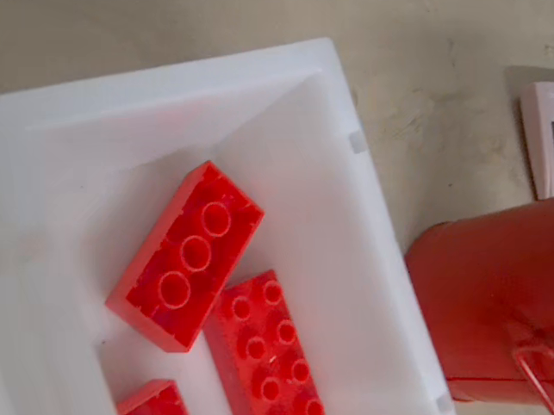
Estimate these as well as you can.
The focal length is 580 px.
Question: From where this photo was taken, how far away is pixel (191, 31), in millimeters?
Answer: ~267 mm

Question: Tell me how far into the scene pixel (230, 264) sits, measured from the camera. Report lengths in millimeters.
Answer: ~223 mm

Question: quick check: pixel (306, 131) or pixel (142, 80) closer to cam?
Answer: Pixel (142, 80)

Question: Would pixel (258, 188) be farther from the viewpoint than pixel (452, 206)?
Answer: No

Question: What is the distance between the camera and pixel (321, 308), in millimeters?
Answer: ~226 mm

